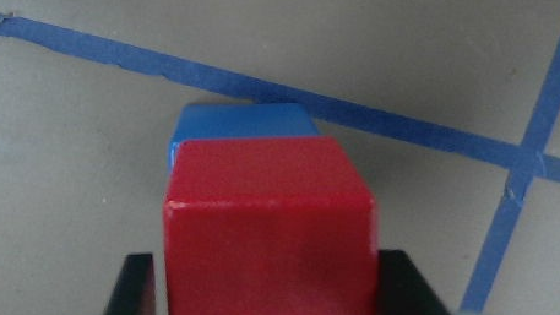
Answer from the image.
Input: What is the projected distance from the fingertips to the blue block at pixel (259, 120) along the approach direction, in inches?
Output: 1.8 inches
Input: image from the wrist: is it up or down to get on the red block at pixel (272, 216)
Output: Up
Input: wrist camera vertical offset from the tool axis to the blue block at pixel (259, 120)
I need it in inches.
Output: 1.4 inches up
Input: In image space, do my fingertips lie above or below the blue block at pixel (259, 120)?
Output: Below
